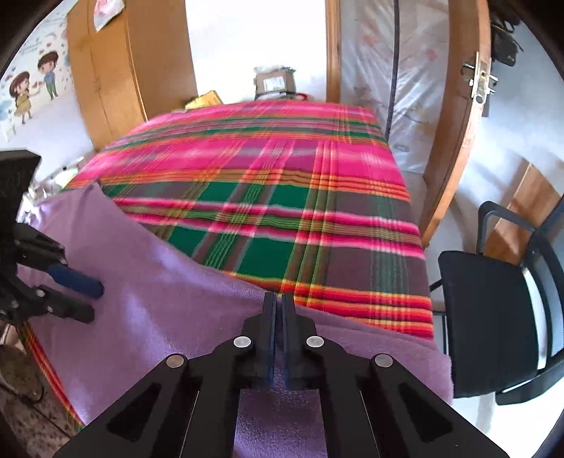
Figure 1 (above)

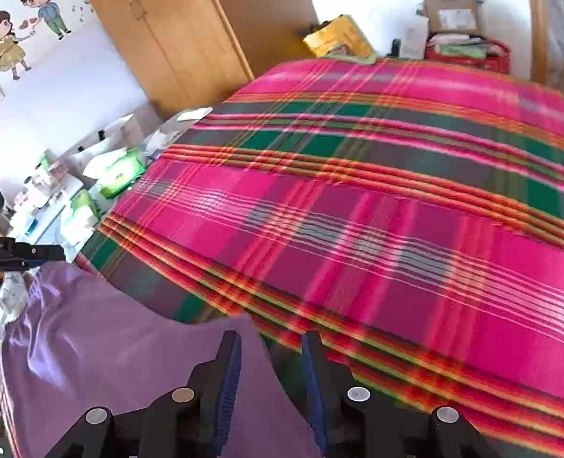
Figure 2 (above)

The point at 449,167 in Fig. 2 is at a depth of 205 millimetres.
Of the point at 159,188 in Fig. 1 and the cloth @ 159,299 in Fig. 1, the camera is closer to the cloth @ 159,299 in Fig. 1.
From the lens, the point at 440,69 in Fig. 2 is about 332 millimetres away.
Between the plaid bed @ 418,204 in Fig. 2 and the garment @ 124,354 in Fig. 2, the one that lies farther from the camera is the plaid bed.
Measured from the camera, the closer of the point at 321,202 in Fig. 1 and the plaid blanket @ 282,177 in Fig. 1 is the point at 321,202 in Fig. 1.
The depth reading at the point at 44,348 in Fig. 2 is 175 millimetres.
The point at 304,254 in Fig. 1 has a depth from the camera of 162 millimetres.
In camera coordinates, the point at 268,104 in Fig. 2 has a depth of 378 millimetres.
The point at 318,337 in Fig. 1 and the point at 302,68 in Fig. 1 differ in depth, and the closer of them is the point at 318,337 in Fig. 1.
